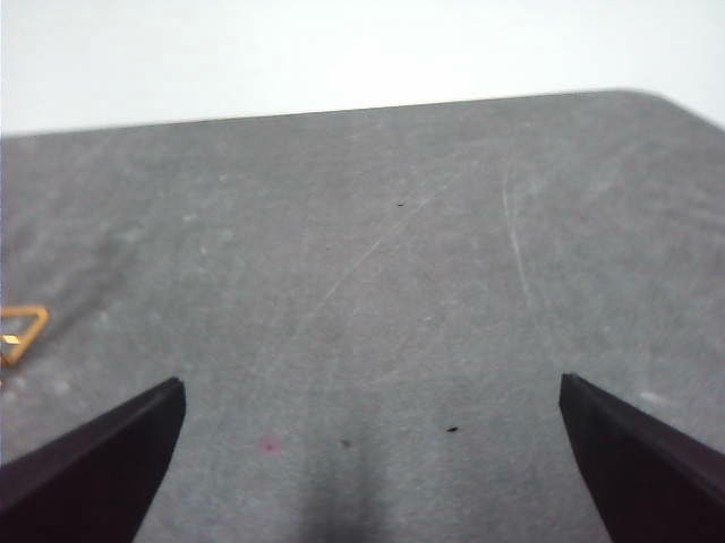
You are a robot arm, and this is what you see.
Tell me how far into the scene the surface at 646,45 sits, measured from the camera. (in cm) 66.1 cm
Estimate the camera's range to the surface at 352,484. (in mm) 230 mm
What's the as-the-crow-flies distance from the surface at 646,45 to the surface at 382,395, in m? 0.633 m
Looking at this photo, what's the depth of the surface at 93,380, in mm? 293 mm
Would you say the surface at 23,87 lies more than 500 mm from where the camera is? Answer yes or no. yes
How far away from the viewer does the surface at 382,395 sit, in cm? 27.2 cm
